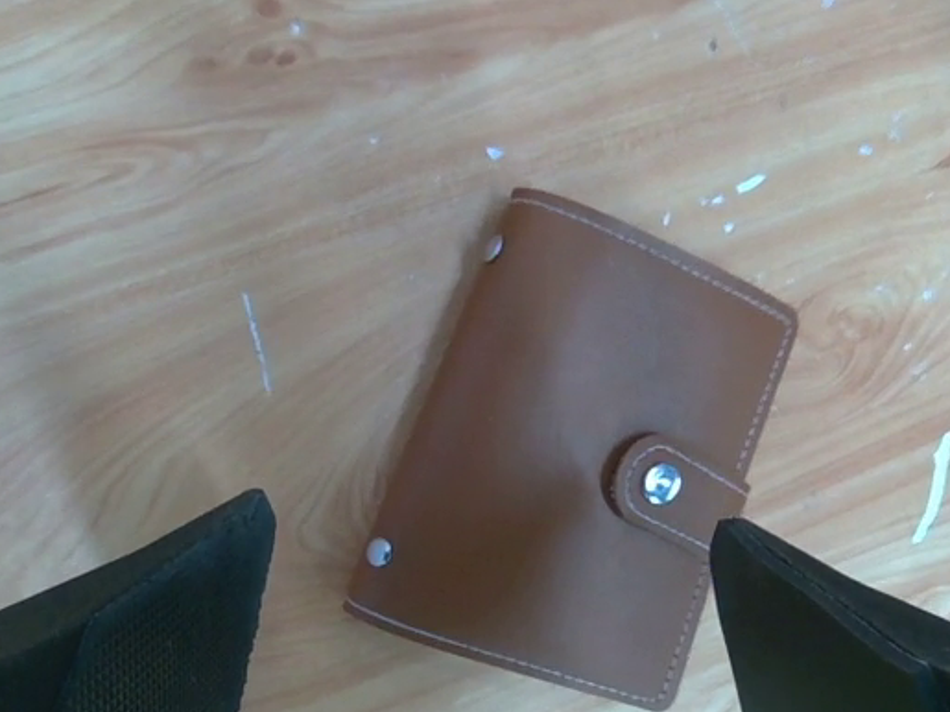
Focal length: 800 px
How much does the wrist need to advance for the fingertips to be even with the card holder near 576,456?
Approx. 3.2 cm
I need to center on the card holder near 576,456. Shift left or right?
Right
